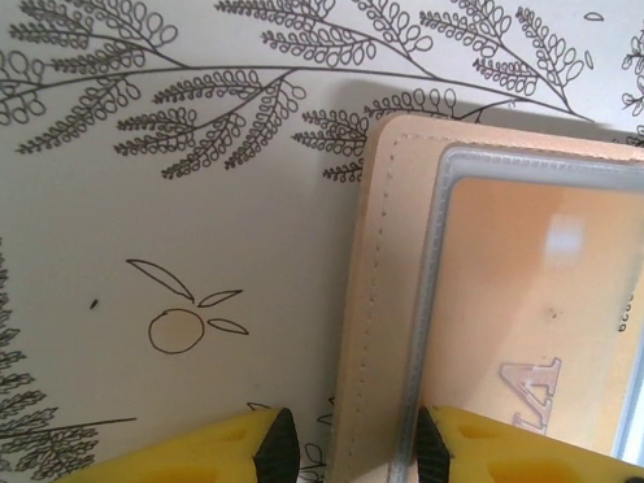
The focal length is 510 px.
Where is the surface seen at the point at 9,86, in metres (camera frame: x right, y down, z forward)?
(-0.042, -0.021, 0.069)

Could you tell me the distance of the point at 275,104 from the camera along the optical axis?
8.1cm

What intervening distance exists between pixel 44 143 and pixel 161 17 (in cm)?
2.4

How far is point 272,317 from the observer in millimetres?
88

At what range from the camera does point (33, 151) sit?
0.071 m

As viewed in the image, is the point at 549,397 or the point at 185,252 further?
the point at 549,397

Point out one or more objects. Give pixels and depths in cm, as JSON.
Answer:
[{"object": "orange-yellow card", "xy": [534, 283], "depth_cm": 9.9}, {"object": "open wallet", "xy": [364, 322], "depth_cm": 8.8}]

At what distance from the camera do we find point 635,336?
113 millimetres

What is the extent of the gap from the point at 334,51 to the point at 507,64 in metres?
0.034

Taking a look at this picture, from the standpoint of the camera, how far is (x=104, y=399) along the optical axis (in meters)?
0.081

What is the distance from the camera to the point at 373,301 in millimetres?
88

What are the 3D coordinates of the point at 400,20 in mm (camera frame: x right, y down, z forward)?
(13, -37, 84)

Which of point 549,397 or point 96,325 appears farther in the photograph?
point 549,397

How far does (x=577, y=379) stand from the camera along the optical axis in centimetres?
10.9

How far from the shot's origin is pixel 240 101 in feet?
0.259

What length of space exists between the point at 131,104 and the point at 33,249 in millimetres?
25
